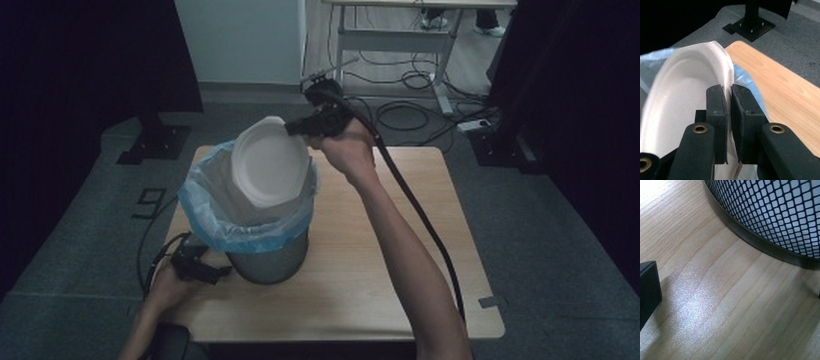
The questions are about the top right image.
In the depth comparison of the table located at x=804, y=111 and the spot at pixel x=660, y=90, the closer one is the spot at pixel x=660, y=90.
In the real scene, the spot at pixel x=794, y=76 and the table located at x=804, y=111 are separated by 117mm, point to point.
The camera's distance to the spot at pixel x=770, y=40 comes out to 1579mm.
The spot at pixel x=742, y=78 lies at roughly 212mm from the camera.
